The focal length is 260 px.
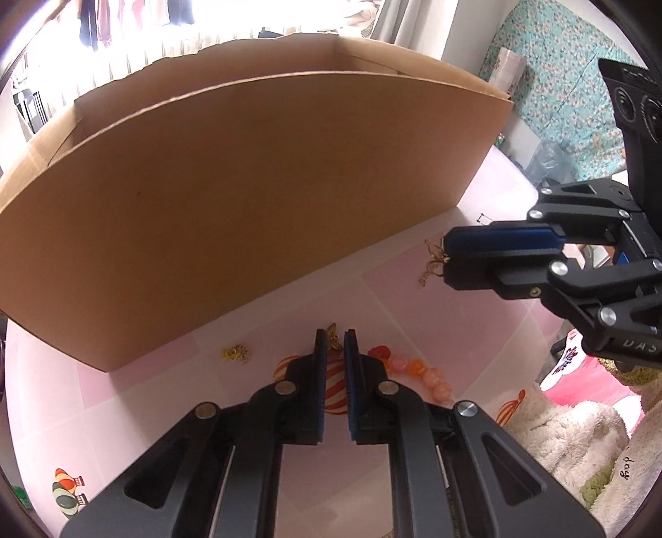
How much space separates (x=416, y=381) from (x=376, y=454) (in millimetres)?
42

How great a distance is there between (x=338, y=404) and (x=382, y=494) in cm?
5.0

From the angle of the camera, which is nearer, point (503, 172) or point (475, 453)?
point (475, 453)

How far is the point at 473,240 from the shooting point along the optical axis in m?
0.073

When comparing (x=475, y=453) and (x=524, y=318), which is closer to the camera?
(x=475, y=453)

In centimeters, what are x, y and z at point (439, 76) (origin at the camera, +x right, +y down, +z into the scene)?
(8.4, -15.7, 13.9)

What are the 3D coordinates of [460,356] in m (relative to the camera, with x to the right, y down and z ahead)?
(0.071, 0.043, 0.122)

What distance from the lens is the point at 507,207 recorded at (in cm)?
20.9

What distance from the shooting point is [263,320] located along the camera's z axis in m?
0.124

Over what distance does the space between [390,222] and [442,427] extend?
4.64 inches

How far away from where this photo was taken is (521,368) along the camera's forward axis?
12.1cm

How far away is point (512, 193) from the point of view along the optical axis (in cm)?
22.7

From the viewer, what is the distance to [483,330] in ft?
0.437

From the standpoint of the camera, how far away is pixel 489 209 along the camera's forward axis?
20.0 centimetres

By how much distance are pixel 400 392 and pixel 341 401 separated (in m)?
0.046

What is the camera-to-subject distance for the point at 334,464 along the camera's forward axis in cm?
9.1

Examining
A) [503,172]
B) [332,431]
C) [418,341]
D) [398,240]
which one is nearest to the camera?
[332,431]
